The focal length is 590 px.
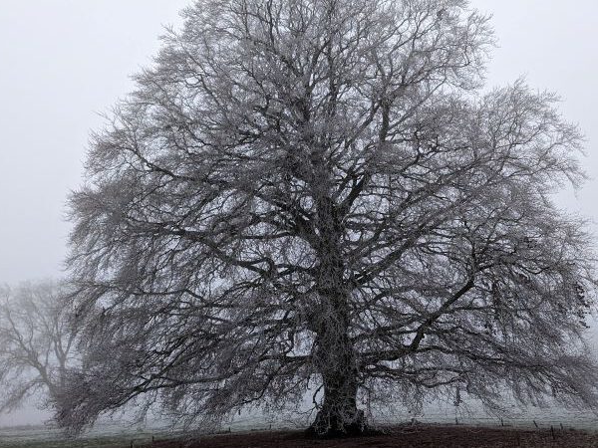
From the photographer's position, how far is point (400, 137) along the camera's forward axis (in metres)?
15.8

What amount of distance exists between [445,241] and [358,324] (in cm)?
317

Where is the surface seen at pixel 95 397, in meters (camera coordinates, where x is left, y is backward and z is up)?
(5.02, -14.53, -4.28)

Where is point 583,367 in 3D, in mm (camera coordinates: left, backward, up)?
(-6834, -13906, -3459)

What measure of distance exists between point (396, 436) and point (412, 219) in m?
5.90

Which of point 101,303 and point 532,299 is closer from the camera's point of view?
point 532,299

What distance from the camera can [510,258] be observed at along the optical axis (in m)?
13.0

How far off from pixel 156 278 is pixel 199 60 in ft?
19.8

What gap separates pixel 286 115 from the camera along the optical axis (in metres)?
14.9

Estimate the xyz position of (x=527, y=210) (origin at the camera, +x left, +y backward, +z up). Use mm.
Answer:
(-5644, -14315, 332)

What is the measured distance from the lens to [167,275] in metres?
15.1

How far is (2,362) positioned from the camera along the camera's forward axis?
3872 centimetres

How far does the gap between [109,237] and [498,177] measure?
9.94 metres

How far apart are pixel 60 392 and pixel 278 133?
8.57 m

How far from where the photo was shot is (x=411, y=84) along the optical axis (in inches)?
609

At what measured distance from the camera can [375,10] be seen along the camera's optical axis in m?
16.6

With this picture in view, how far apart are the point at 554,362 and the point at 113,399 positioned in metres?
10.9

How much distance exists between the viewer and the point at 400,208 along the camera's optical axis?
14.4 m

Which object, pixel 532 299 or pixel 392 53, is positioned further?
pixel 392 53

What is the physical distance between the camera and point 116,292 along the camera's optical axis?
50.4 feet
